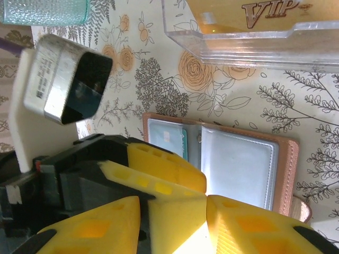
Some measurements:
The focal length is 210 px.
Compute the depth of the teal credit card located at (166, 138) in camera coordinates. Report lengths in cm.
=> 20.8 centimeters
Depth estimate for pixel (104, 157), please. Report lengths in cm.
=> 15.4 centimeters
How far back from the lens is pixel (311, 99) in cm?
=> 12.4 centimeters
